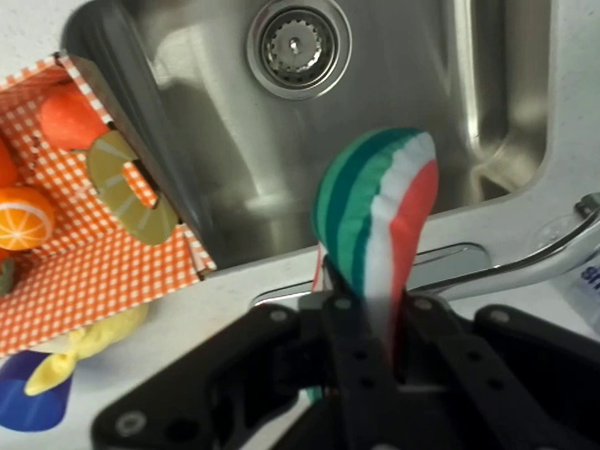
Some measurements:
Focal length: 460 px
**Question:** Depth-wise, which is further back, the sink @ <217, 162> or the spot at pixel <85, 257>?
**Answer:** the sink @ <217, 162>

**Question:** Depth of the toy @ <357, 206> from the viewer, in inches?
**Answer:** 5.6 inches

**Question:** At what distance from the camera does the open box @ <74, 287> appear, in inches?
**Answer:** 15.1 inches

